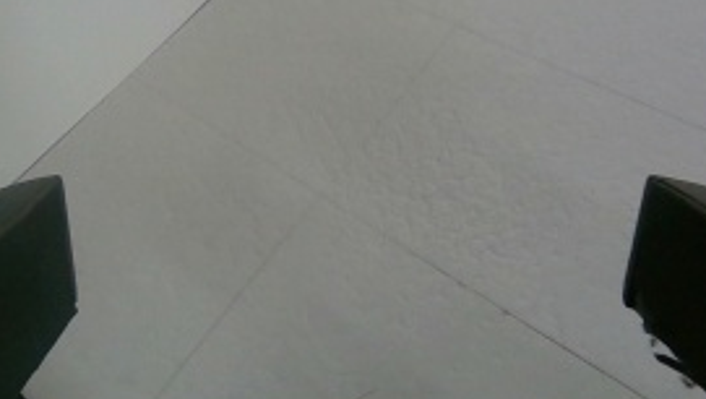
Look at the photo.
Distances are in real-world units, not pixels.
the point at (522, 27)–the point at (324, 147) distance	93 millimetres
distance camera to the point at (522, 27)	224 millimetres
the point at (66, 92) depth (from camera)	223 millimetres
the point at (37, 1) depth	248 millimetres
line length the point at (597, 149) to the point at (37, 1)	248 millimetres
